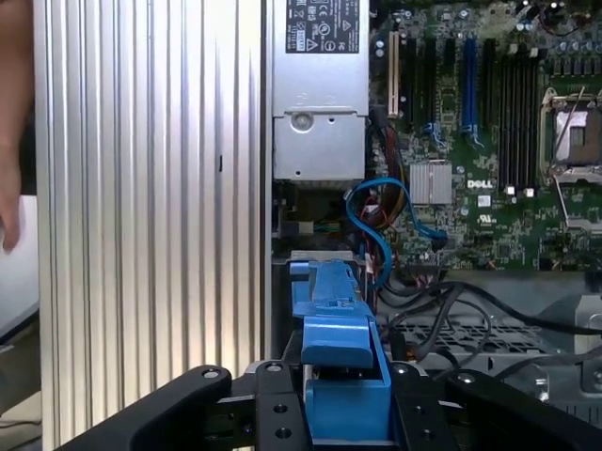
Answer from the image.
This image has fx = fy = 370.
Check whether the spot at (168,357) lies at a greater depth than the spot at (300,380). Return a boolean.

True

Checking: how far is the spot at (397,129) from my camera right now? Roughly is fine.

The depth is 393 mm.

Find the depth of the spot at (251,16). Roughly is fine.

Approximately 415 mm.

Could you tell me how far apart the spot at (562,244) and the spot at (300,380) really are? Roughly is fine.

About 397 mm.

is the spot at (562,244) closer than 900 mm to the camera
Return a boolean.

True

